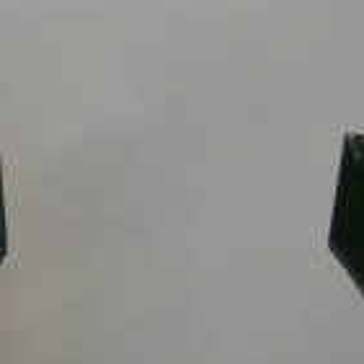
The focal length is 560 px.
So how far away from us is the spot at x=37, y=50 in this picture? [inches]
9.3 inches

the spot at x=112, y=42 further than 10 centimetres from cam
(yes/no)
yes

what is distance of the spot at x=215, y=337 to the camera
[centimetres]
20.1 centimetres

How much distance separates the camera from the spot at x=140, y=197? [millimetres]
219 millimetres

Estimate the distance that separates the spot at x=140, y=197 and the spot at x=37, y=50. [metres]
0.080 metres

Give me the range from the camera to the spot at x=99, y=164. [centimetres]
22.1 centimetres

